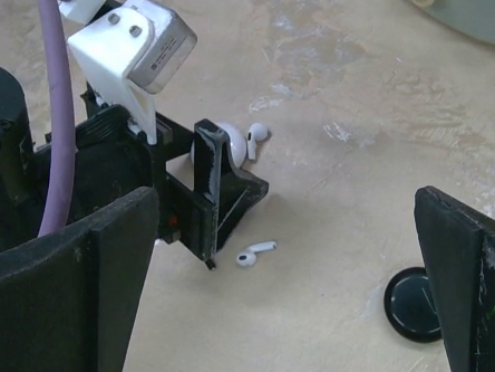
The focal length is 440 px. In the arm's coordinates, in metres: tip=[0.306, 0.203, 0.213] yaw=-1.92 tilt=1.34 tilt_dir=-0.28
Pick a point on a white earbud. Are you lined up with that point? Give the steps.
White earbud: pixel (249, 256)
Going straight down, the gripper lands at: (362, 280)
Gap right in the picture ≈ -0.086 m
Gap up in the picture ≈ 0.020 m
Picture right, in the arm's axes = (cos(yaw), sin(yaw)) = (cos(-1.92), sin(-1.92)) = (-0.342, -0.940)
Picture up, in the arm's axes = (-sin(yaw), cos(yaw)) = (0.940, -0.342)
Move = gap right · picture right + gap up · picture up = -0.086 · (-0.342, -0.940) + 0.020 · (0.940, -0.342) = (0.048, 0.074) m
New position = tip + move = (0.306, 0.203) + (0.048, 0.074) = (0.354, 0.277) m
Length of the move = √(0.048² + 0.074²) = 0.088 m
Lined up (within 0.02 m)? 0.088 ≥ 0.02, so no
